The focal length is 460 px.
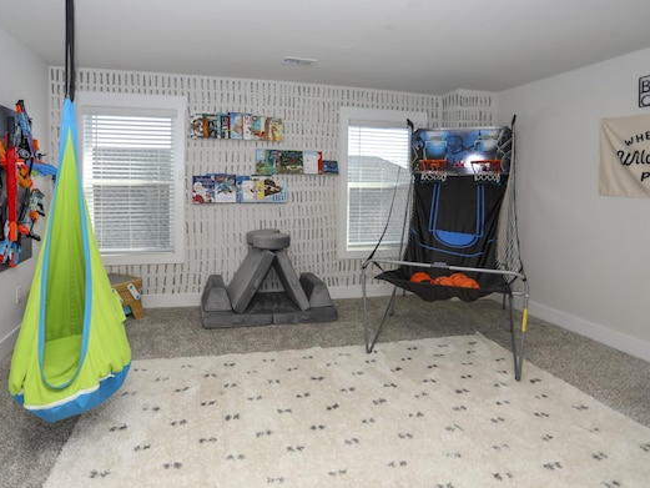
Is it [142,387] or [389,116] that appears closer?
[142,387]

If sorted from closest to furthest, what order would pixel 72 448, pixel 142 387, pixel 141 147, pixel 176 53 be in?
1. pixel 72 448
2. pixel 142 387
3. pixel 176 53
4. pixel 141 147

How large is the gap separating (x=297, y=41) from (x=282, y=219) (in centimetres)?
178

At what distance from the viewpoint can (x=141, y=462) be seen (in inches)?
75.3

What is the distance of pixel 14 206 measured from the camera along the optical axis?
2.80m

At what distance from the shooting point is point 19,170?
291 cm

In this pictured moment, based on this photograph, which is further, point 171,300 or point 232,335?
point 171,300

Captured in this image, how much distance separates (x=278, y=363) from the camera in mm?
2998

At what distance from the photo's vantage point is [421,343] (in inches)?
136

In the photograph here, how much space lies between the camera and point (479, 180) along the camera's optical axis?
395cm

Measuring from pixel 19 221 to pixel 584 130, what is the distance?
168 inches

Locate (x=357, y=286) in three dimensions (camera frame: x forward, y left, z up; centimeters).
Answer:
(482, -34, -45)

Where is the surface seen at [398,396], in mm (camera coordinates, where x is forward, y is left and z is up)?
(2587, -413, -859)

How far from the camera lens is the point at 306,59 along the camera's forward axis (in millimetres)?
3614

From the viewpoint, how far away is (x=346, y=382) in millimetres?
2746

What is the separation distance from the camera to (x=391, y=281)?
329 centimetres

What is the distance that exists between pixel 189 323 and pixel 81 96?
2.17m

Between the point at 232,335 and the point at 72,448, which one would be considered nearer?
the point at 72,448

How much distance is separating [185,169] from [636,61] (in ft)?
12.1

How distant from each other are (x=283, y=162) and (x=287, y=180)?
18cm

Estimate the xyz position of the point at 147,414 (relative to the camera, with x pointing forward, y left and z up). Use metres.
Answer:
(2.30, 0.91, -0.87)

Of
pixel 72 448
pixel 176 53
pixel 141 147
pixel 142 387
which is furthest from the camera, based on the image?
pixel 141 147

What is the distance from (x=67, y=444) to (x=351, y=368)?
1623 mm
